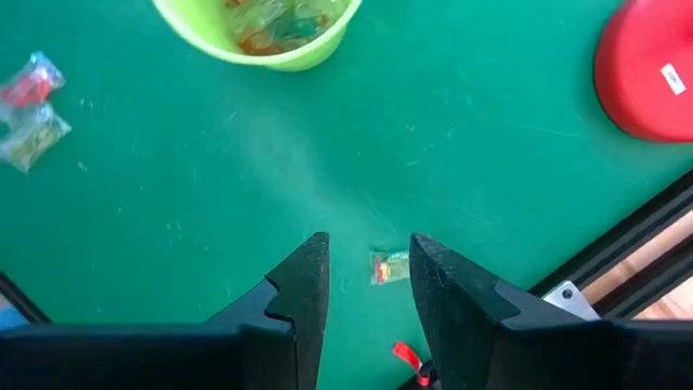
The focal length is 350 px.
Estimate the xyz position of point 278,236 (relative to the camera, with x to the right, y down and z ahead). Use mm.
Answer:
(-66, 44, 355)

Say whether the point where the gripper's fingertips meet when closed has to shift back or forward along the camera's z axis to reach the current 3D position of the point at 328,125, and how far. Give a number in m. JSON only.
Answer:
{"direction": "forward", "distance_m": 0.230}

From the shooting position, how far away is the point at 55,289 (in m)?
0.369

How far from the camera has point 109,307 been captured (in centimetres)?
37.1

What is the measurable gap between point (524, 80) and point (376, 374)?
33.0 cm

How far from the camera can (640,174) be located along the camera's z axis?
13.23 inches

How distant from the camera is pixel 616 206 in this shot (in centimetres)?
34.0

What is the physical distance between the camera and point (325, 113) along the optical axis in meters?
0.337

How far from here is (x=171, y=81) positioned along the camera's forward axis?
1.107 feet

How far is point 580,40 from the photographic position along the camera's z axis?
1.058 feet

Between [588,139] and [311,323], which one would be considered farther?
[588,139]

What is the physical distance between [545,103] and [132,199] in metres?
0.415

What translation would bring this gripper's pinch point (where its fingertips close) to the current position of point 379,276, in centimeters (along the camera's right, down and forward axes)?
(2.5, 6.5, 24.2)

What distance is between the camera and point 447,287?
0.076m

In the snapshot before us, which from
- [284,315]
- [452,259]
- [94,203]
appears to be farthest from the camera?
[94,203]

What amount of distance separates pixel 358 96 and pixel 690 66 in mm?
283

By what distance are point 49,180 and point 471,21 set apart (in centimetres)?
44.3

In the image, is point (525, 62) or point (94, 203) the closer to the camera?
point (525, 62)

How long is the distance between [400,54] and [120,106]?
275mm

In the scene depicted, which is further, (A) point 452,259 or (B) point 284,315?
(A) point 452,259

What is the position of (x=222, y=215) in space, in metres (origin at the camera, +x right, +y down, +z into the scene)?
(-0.122, 0.022, 0.354)

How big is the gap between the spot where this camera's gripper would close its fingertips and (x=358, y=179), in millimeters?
238

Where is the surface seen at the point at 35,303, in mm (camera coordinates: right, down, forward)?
(-330, 118, 371)

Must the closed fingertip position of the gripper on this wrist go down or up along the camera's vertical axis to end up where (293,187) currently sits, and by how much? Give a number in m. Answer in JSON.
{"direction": "up", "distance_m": 0.023}

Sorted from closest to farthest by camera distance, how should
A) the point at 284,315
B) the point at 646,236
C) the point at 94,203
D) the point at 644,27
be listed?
the point at 284,315 < the point at 644,27 < the point at 646,236 < the point at 94,203

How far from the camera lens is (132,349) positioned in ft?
0.115

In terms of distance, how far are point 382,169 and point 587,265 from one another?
0.216 meters
